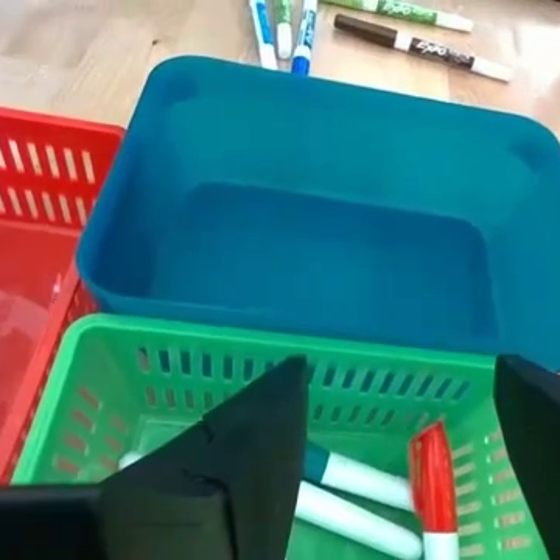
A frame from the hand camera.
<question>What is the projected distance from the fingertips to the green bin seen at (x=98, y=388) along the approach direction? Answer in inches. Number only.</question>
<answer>1.8</answer>
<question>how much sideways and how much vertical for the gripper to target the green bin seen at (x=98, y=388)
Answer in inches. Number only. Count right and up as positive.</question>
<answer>[-3.6, -1.3]</answer>
